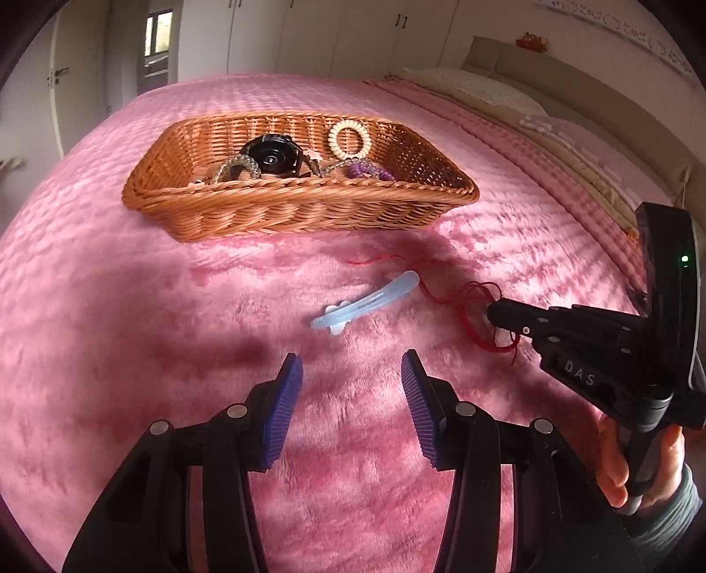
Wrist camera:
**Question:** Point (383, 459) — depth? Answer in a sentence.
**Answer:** From the viewpoint of this photo, point (383, 459) is 11.7 centimetres away.

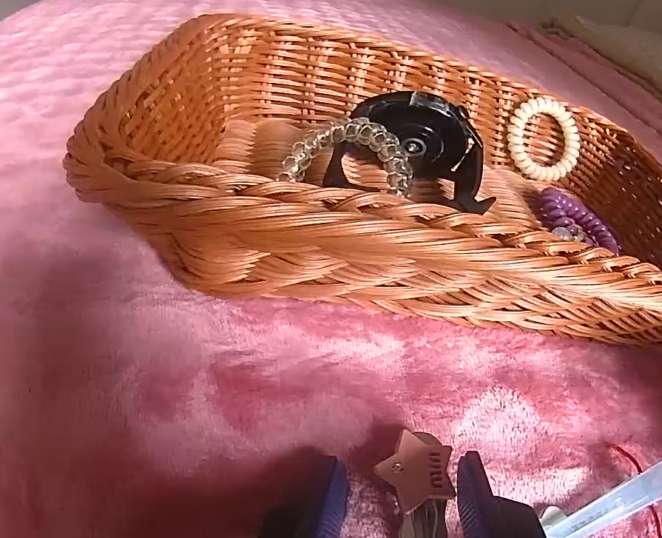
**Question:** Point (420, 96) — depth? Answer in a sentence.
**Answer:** From the viewpoint of this photo, point (420, 96) is 17.2 centimetres away.

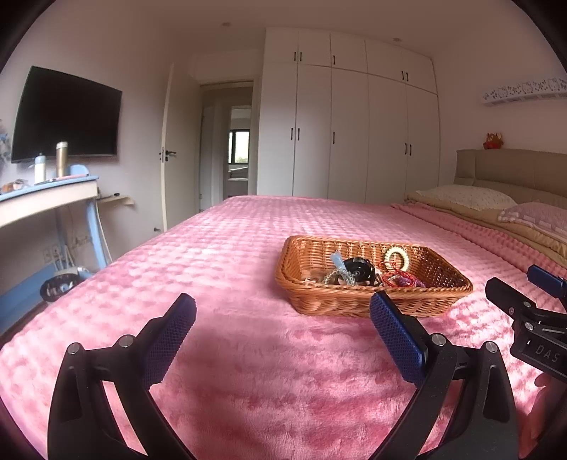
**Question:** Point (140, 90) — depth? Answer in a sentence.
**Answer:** From the viewpoint of this photo, point (140, 90) is 132.7 centimetres away.

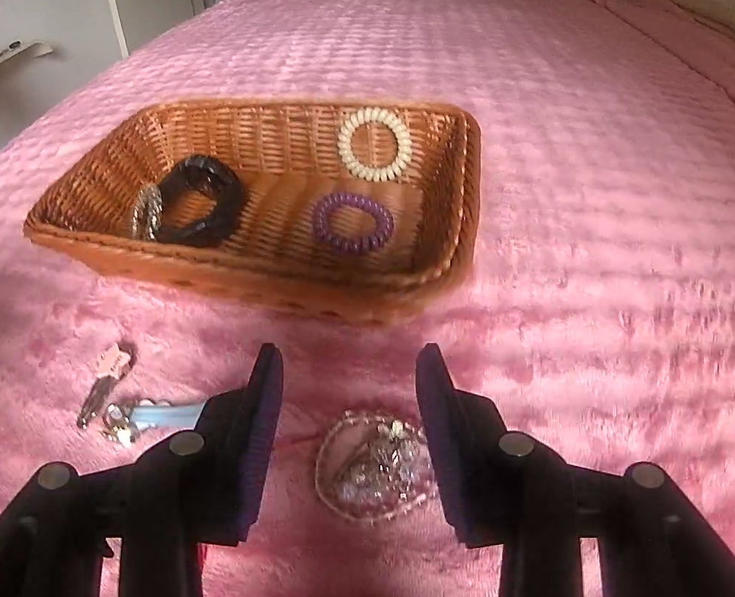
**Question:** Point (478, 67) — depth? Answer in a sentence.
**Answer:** From the viewpoint of this photo, point (478, 67) is 51.9 centimetres away.

